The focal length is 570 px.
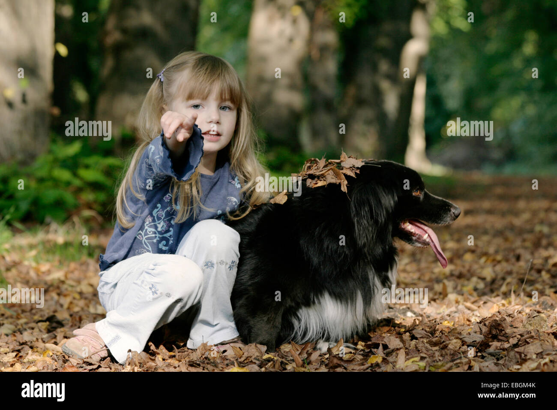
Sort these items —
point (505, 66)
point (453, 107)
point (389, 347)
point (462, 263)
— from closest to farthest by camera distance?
point (389, 347) < point (462, 263) < point (505, 66) < point (453, 107)

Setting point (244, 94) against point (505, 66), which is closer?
point (244, 94)

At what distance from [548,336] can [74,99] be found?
14.6 metres

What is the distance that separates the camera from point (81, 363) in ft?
9.64

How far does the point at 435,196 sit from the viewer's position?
11.4ft

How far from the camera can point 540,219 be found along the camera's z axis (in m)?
8.95

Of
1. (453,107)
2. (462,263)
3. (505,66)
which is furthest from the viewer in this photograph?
(453,107)

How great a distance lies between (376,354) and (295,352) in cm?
42

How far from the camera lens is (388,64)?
1435 centimetres

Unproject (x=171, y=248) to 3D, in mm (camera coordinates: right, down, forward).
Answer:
(-603, 248, 3199)

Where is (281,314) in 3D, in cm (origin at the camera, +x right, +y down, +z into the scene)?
(2, 59, 304)

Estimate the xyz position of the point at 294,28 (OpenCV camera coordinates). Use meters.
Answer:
(0.26, -2.93, 9.38)

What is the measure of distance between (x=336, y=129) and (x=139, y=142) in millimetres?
12078

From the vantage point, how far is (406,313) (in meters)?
3.90

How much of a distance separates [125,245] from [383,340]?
60.3 inches

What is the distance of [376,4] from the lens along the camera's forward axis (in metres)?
14.2

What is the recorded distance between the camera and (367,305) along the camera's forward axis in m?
3.20

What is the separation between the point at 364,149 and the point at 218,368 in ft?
37.3

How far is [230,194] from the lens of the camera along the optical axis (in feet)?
10.7

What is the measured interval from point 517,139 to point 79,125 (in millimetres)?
25846

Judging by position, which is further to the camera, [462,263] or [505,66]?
[505,66]

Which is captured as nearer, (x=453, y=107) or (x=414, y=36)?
(x=414, y=36)

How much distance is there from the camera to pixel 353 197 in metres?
3.08
